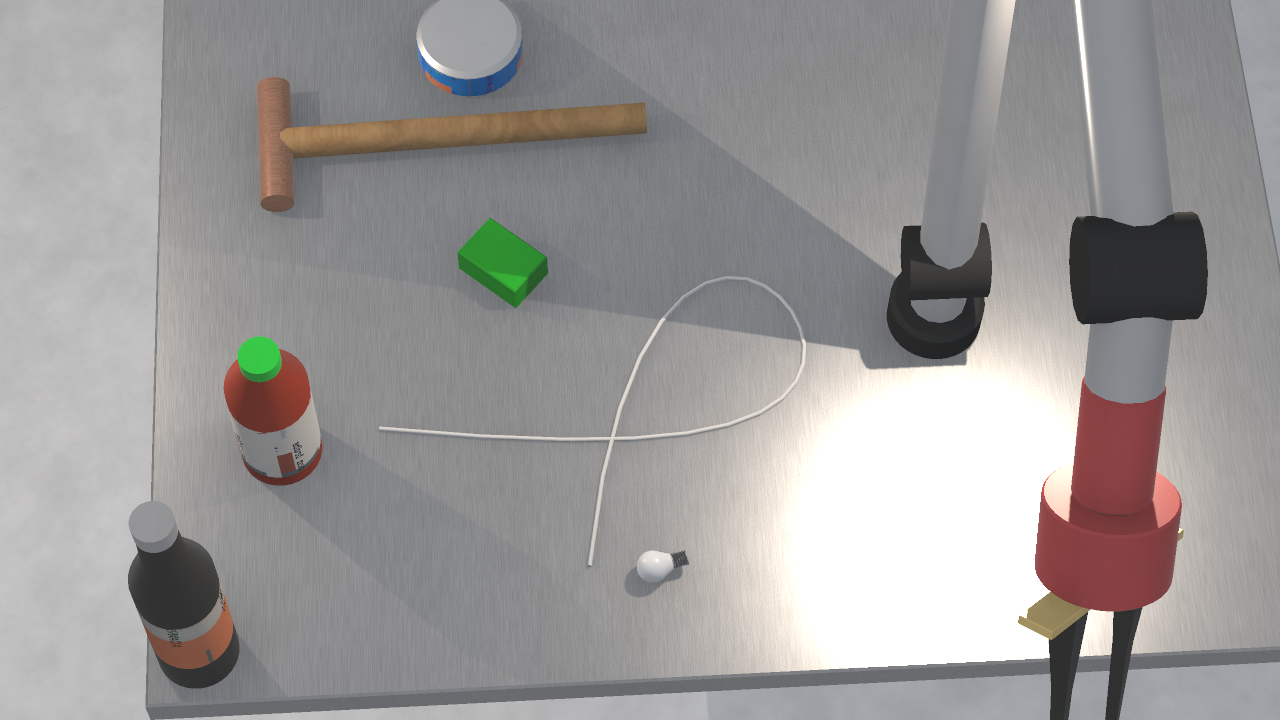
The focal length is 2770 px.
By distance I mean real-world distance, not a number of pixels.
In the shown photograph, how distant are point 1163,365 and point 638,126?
829 mm

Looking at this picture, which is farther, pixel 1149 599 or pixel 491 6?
pixel 491 6

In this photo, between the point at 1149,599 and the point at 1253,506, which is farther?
the point at 1253,506

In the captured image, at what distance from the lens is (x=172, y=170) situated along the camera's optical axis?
2.209 metres

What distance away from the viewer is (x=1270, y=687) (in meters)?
2.732

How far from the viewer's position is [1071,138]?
2229 mm

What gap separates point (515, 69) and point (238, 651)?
0.537m

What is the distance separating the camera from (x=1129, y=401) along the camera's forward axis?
1.453 m

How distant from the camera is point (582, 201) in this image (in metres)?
2.199

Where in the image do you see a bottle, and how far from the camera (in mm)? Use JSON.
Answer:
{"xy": [180, 600], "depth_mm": 1877}

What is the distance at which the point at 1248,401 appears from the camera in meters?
2.122

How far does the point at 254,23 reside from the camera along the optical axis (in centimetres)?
227.4

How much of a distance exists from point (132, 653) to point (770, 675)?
938mm

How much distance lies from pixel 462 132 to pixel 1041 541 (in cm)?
82.2

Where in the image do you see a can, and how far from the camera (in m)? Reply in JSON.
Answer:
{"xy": [469, 46], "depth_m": 2.224}

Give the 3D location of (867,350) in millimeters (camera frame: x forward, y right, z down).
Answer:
(2140, 176, -7)

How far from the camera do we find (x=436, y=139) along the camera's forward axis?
2201 millimetres

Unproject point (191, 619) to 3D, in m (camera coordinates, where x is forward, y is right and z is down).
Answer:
(1.898, -0.308, 0.178)

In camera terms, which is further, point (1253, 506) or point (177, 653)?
point (1253, 506)
